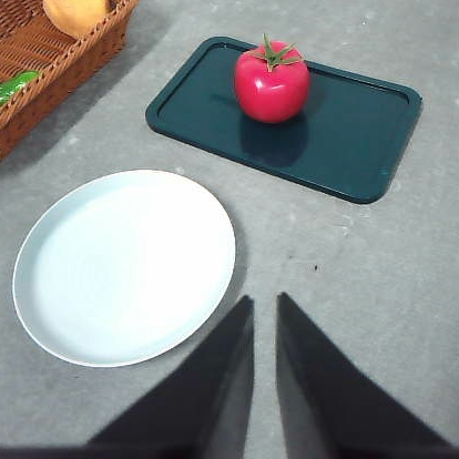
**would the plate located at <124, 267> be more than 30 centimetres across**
No.

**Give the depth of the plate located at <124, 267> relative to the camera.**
43.1 centimetres.

